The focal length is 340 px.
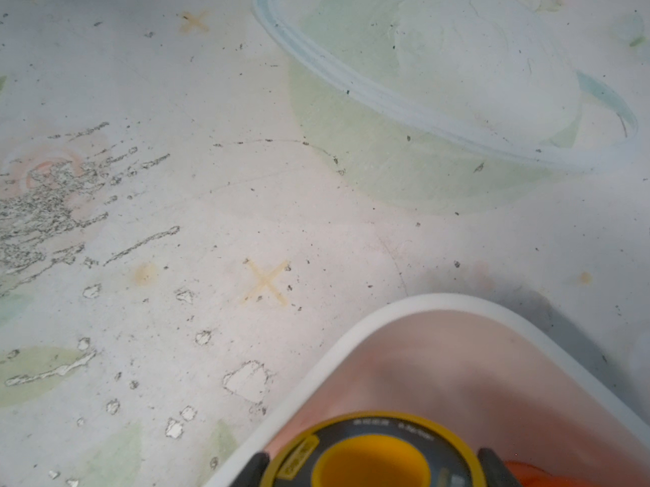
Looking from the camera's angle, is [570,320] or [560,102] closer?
[570,320]

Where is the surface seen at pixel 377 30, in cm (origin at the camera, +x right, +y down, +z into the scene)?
(4.0, -14.2, 25.3)

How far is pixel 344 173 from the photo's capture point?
211 millimetres

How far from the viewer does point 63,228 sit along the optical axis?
210 mm

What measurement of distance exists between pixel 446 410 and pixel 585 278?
109 millimetres

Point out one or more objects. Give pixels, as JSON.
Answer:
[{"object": "storage box", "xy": [441, 299]}, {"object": "orange spool", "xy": [551, 485]}]

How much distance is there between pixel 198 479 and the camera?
15.7 cm

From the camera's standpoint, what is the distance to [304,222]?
0.20 metres

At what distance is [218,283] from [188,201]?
0.05 meters

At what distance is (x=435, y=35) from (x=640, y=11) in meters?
0.17

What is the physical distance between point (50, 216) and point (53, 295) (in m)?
0.04

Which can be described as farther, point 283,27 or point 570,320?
point 283,27

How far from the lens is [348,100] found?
232mm

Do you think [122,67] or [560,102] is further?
[122,67]

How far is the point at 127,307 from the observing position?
190 millimetres

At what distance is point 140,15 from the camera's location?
0.885 ft

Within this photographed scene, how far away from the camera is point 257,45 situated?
254 millimetres

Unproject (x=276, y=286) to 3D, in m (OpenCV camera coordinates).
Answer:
(-0.025, 0.023, 0.188)
